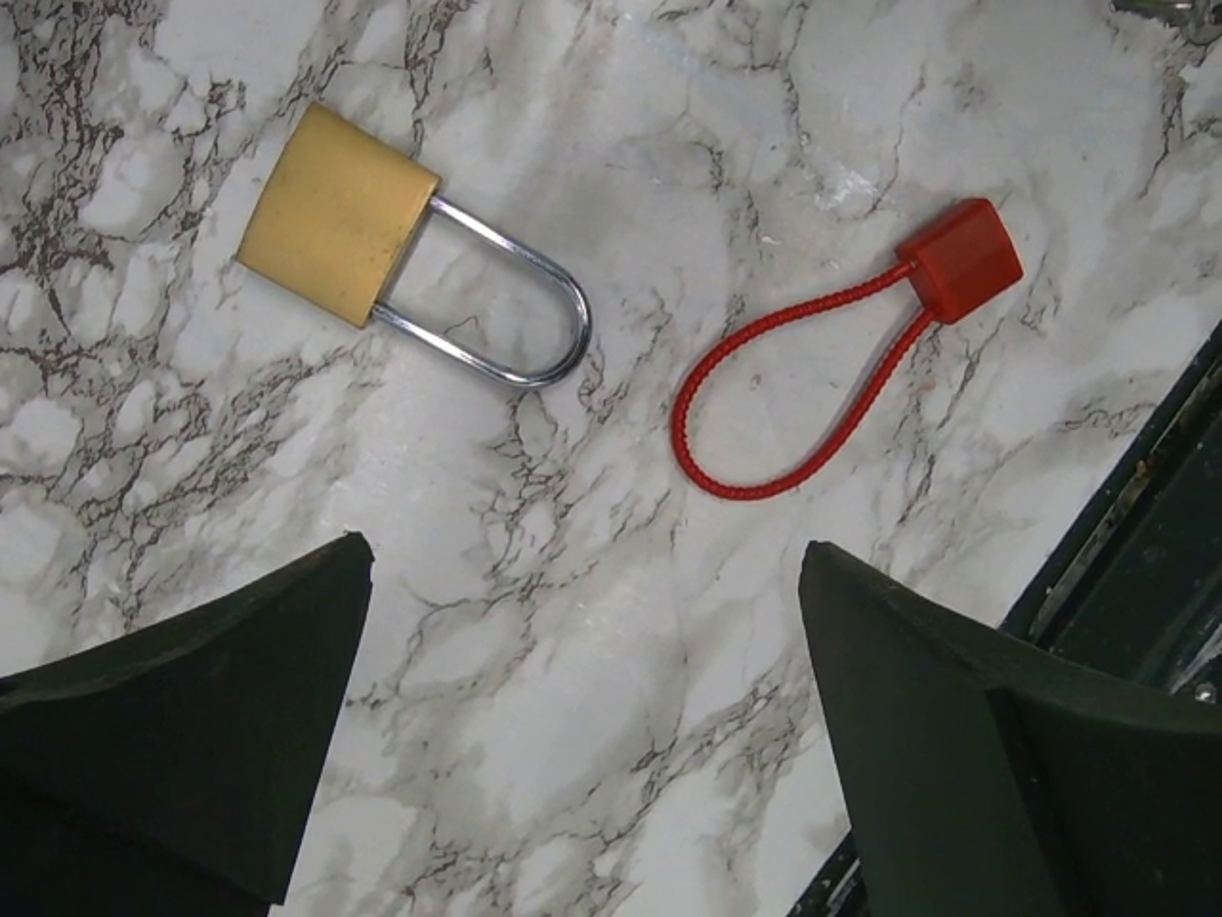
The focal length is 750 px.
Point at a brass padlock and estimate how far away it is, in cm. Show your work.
Pixel: (340, 205)
Edge pixels: (270, 178), (581, 356)
Apparent size = sqrt((581 - 270)^2 + (356 - 178)^2) = 358 px
True size: about 11.5 cm
Depth = focal length * true size / apparent size = 750 * 11.5 / 358 = 24.1 cm
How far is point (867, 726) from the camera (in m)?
0.11
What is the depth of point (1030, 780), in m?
0.07
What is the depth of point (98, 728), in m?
0.07
